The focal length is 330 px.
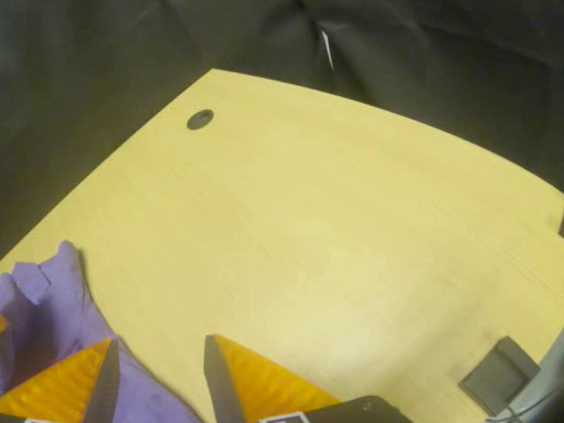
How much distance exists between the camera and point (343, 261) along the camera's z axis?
0.329 meters

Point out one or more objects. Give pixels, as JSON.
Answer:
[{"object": "small dark block", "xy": [501, 375]}]

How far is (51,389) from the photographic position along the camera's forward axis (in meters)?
0.076

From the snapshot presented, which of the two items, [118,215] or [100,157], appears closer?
[118,215]

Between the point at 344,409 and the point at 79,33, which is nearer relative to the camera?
the point at 344,409

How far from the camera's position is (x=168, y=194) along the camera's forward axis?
0.474 metres

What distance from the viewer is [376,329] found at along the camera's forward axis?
276 mm

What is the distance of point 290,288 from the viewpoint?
0.327 m

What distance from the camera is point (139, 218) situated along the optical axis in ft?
1.520

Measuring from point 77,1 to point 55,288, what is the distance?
60.8 centimetres

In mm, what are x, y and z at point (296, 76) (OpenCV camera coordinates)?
(62, -377, 754)

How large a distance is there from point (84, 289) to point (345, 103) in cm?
50.3

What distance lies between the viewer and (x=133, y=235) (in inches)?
17.48

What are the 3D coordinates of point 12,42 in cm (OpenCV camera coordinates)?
(-43.6, -35.7, 34.0)

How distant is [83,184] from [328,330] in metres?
0.593

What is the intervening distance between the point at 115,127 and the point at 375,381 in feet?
2.224

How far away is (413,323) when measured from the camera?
268 millimetres

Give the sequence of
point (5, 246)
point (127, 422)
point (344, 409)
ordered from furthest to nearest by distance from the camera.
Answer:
point (5, 246), point (127, 422), point (344, 409)
